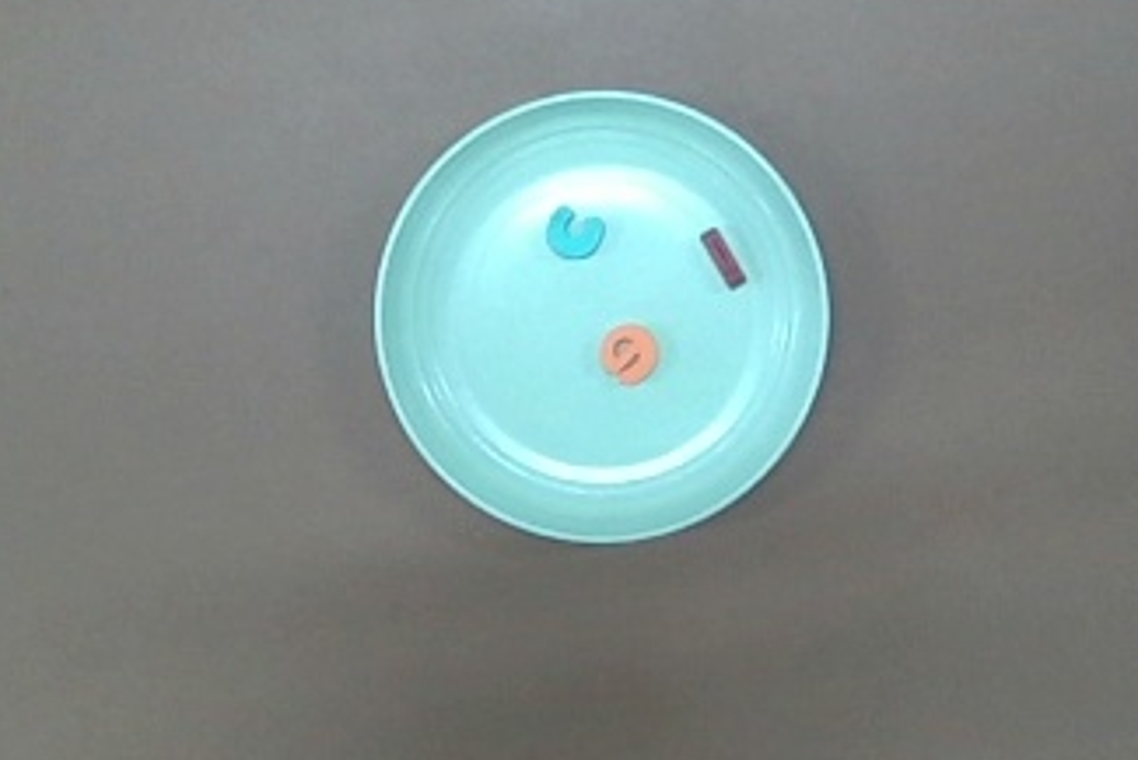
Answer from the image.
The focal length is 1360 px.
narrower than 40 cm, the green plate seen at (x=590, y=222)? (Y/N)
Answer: Y
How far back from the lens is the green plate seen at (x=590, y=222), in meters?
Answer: 0.606 m
